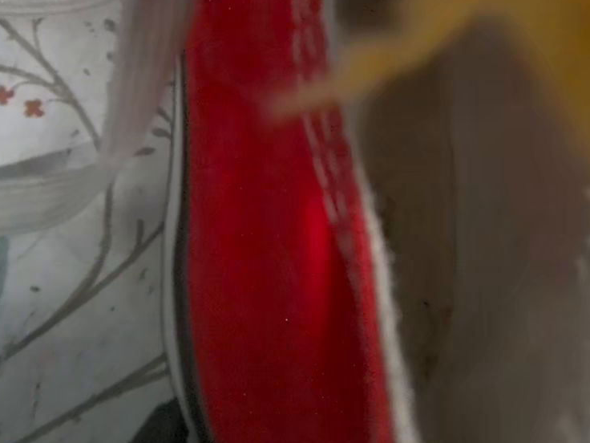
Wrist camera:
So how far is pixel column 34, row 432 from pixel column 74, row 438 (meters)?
My estimate is 0.007 meters.

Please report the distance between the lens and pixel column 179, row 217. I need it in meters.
It's 0.115 meters away.

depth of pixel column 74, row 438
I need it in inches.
The camera is 4.4 inches from pixel column 74, row 438.

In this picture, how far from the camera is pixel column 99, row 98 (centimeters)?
It's 11.5 centimeters away.

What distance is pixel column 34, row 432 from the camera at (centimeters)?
Pixel column 34, row 432 sits about 11.1 centimeters away.

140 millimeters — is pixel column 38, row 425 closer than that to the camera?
yes

